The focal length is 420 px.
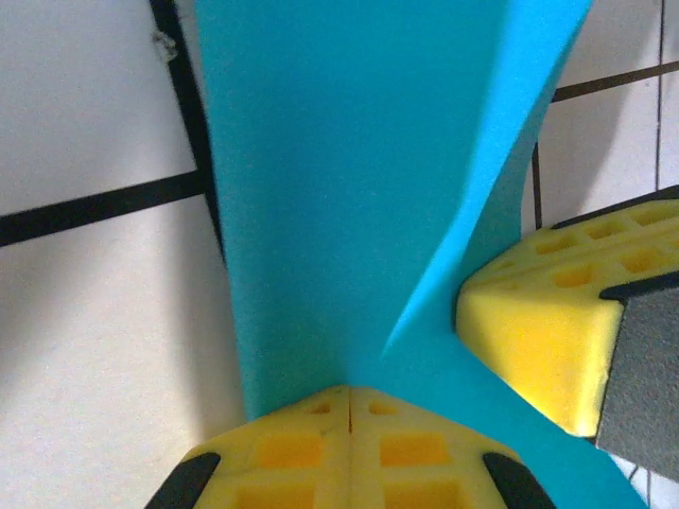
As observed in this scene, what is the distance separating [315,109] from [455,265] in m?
0.06

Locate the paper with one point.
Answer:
(340, 180)

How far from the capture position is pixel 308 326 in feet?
0.27

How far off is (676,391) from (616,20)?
133mm

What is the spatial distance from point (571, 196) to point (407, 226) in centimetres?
8.3

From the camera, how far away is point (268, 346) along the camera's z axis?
7.8cm

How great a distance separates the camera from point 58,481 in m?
0.06

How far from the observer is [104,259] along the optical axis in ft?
0.21

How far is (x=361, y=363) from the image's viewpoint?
0.09 meters

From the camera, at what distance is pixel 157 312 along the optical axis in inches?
2.72

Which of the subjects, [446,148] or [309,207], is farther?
[446,148]

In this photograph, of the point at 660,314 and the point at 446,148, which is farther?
the point at 446,148

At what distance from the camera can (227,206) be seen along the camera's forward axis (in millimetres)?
71

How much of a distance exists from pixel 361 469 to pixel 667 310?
0.06 meters

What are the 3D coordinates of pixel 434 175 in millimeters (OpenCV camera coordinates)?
(23, -19, 98)

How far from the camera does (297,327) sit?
8.1 centimetres

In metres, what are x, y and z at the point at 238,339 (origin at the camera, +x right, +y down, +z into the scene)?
(-0.018, 0.015, 0.076)

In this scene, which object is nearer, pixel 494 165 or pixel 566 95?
pixel 494 165
